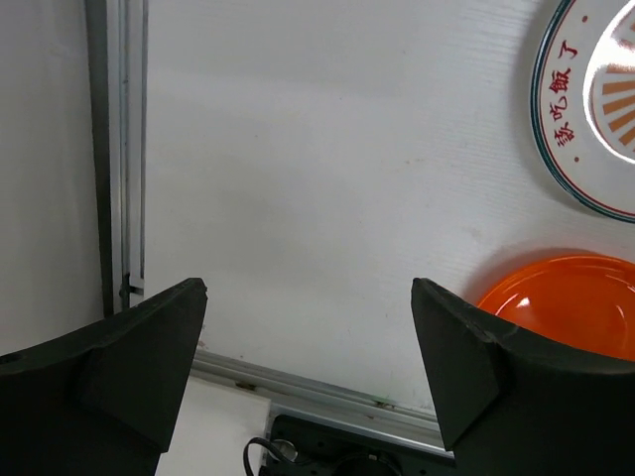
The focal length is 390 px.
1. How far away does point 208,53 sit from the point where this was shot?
268 mm
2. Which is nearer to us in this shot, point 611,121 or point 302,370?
point 611,121
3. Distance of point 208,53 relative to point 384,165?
145 mm
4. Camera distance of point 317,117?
271 mm
